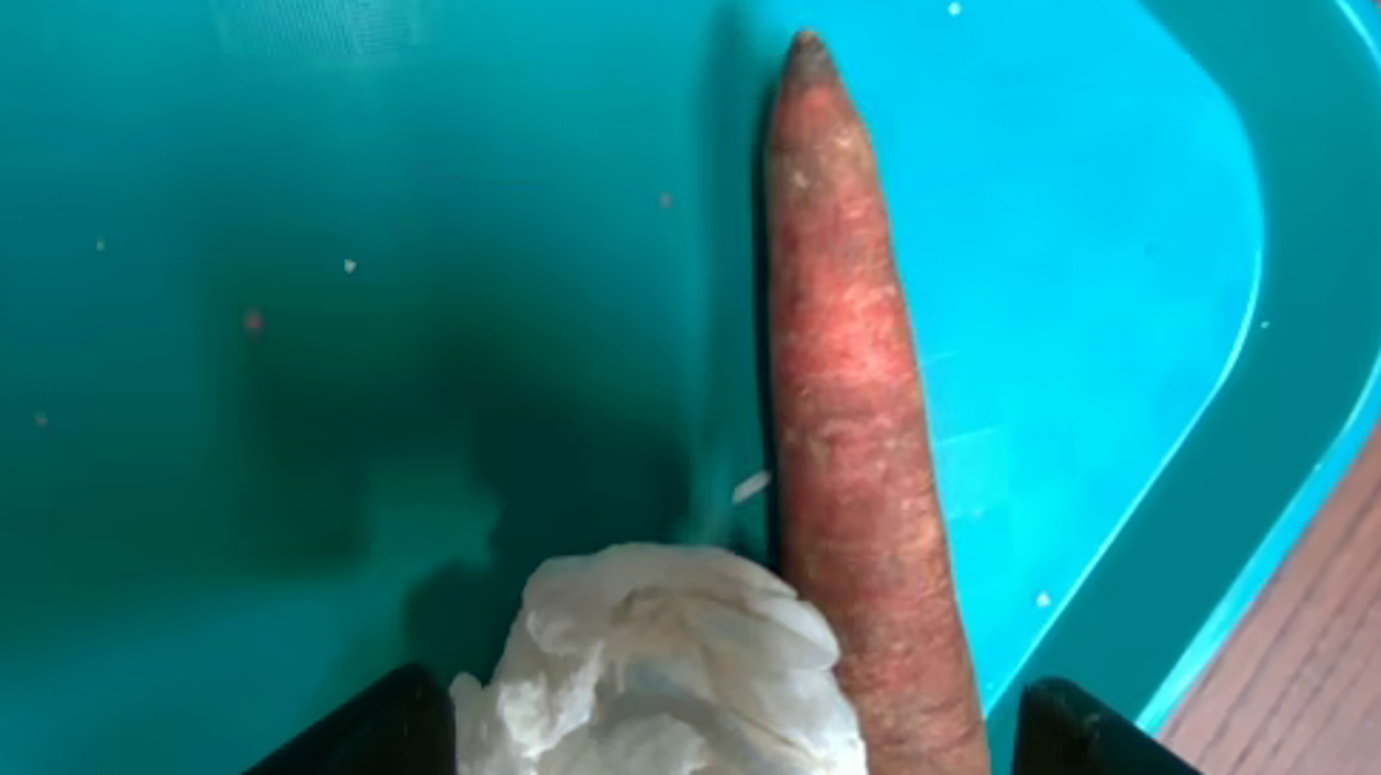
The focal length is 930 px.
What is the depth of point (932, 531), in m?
0.115
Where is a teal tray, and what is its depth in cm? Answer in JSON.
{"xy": [308, 126], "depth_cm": 10.3}
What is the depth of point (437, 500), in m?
0.117
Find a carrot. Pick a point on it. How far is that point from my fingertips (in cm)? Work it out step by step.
Where the fingertips would meet: pixel (728, 715), depth ≈ 9.5 cm
Carrot: pixel (852, 443), depth ≈ 11.1 cm
Forward = object depth − fingertip depth = 11.1 − 9.5 = 1.6 cm
Right of the fingertips ≈ 1.5 cm
Down from the fingertips ≈ -2.7 cm
Straight-line distance = √(forward² + right² + down²) = √(1.6² + 1.5² + (-2.7)²) = 3.5 cm
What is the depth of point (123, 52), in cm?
9.6
